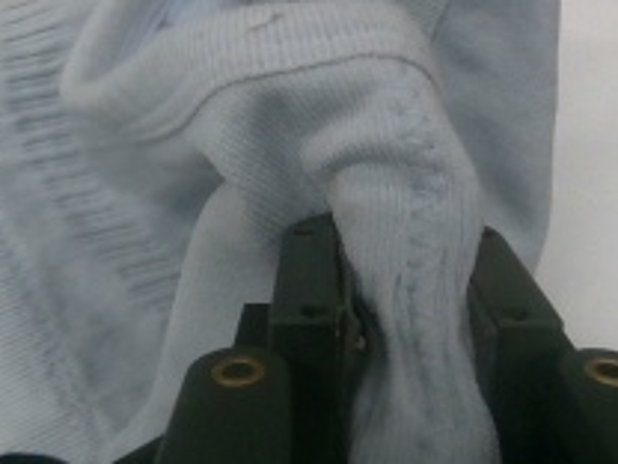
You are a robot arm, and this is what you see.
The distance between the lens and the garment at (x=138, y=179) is 17.0 centimetres.
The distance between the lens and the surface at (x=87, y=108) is 16.4 centimetres.
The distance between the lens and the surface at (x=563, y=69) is 27.1 centimetres.
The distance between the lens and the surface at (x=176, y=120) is 13.0 centimetres.
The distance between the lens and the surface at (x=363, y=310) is 9.1 centimetres.
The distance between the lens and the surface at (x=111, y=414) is 15.0 centimetres.
